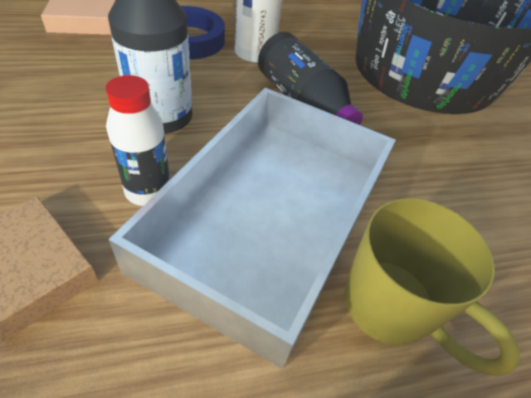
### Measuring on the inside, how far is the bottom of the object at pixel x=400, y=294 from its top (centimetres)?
7.6 centimeters

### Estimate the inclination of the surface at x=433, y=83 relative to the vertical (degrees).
9°

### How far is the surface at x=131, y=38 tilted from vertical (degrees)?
0°

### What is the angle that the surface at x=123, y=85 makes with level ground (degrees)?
0°

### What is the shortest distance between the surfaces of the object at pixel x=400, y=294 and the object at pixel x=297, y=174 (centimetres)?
1.1 centimeters

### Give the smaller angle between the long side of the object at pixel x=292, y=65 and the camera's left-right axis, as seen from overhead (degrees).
59°

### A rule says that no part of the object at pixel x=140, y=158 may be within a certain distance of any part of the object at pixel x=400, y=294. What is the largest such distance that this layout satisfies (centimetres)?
17.2 centimeters

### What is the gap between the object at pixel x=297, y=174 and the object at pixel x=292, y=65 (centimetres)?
0.8 centimeters

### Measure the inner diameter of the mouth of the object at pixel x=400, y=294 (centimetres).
7.9 centimeters

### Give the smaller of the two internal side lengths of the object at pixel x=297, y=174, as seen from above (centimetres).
13.1 centimeters

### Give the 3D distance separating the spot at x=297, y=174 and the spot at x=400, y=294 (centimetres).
18.0 centimeters

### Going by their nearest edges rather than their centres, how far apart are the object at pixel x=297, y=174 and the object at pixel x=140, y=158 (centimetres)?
1.9 centimeters

